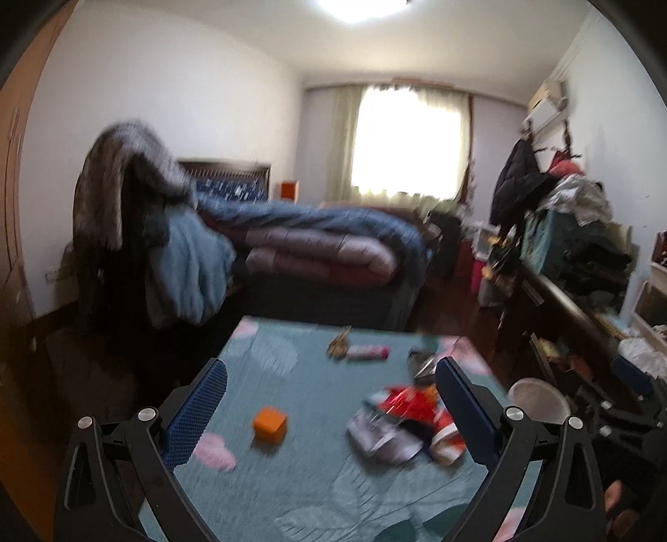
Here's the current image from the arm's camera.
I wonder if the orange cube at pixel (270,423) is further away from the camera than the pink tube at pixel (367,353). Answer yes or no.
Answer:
no
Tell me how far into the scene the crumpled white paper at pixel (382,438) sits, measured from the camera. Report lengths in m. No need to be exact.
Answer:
0.29
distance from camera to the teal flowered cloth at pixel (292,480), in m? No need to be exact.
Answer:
0.25
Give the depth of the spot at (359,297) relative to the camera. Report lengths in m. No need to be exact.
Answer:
0.81
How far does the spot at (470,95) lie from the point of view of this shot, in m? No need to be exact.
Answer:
2.21
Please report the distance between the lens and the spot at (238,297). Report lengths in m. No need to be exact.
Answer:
0.99
